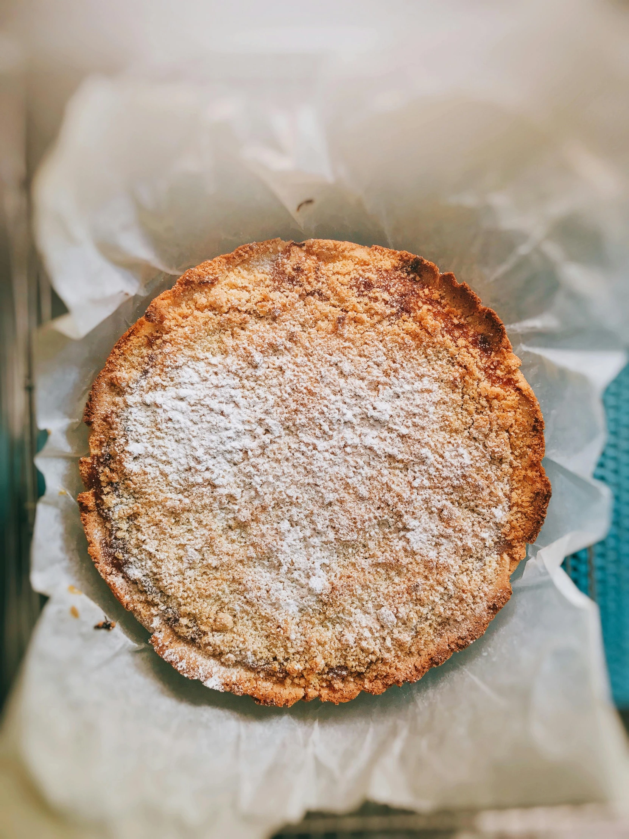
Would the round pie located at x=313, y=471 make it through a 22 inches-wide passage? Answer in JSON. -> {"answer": true}
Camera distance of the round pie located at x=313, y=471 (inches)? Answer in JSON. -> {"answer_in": 12.4}
